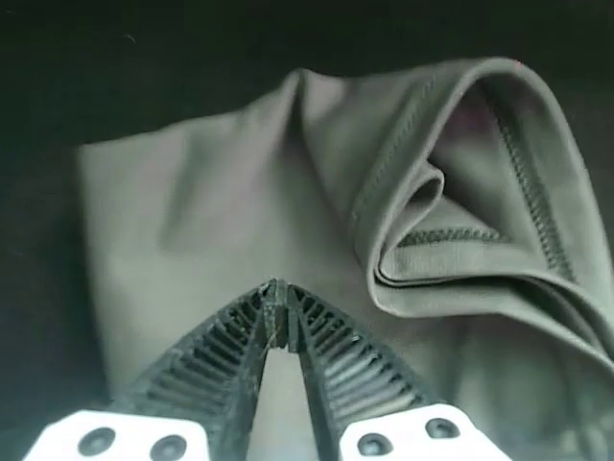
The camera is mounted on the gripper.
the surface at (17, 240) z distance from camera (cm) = 21.1
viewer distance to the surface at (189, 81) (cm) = 23.9
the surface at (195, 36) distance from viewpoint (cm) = 24.3
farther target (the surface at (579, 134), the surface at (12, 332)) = surface at (579, 134)
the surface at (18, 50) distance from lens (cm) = 22.2
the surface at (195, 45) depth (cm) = 24.2
